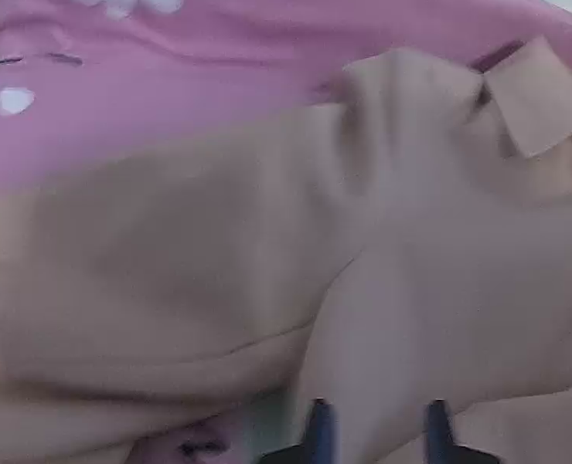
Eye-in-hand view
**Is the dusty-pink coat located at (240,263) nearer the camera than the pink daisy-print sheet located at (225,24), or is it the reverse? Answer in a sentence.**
It's the dusty-pink coat.

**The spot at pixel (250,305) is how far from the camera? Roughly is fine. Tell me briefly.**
Somewhere near 165 mm.

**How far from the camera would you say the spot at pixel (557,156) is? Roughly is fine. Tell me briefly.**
Roughly 225 mm.

